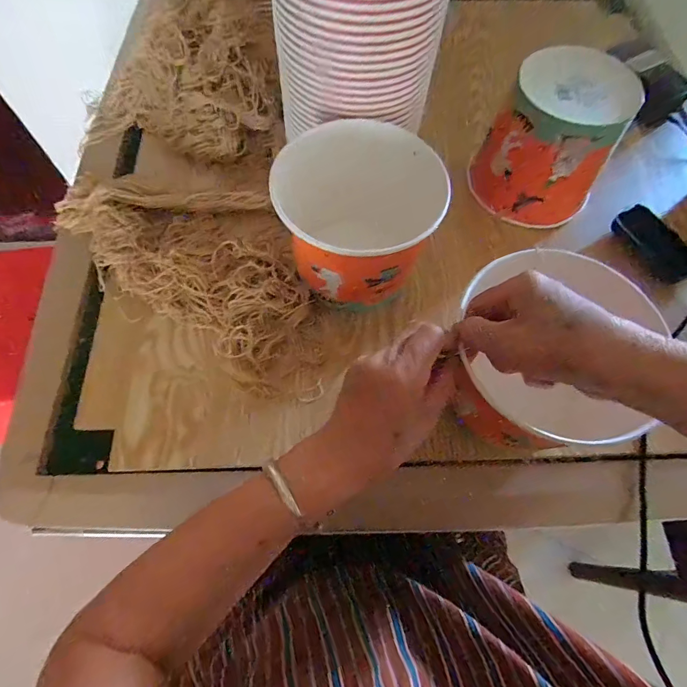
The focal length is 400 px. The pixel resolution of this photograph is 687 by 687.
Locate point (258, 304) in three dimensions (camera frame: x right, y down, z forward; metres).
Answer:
(-0.093, -0.043, 0.441)

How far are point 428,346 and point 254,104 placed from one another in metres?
0.431

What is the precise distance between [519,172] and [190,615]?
540 millimetres

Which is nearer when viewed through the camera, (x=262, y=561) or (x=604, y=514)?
(x=262, y=561)

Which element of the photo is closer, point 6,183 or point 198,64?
point 198,64

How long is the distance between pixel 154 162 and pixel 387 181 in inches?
12.96

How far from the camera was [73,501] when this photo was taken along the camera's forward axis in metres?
0.435

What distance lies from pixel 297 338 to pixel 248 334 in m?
0.052

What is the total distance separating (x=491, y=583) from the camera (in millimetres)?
356

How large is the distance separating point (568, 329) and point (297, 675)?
0.292 metres

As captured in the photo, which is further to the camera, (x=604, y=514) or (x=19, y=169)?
(x=19, y=169)

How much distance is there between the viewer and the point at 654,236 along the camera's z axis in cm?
48.4

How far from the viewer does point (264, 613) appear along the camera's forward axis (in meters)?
0.307

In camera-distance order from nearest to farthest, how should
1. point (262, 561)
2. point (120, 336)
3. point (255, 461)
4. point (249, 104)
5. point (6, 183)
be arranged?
point (262, 561)
point (255, 461)
point (120, 336)
point (249, 104)
point (6, 183)

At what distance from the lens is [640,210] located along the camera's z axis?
19.53 inches

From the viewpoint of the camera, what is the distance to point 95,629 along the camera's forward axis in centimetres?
26.3

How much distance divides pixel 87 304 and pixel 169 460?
0.213 meters

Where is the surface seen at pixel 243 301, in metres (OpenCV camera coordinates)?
(-0.111, -0.047, 0.444)

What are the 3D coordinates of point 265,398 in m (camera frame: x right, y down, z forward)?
(-0.081, 0.058, 0.418)

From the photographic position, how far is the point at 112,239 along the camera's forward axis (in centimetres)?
45.9

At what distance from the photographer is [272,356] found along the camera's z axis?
1.409 feet

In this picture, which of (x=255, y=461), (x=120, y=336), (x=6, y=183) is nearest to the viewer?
(x=255, y=461)

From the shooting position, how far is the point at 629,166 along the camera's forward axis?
56.8cm
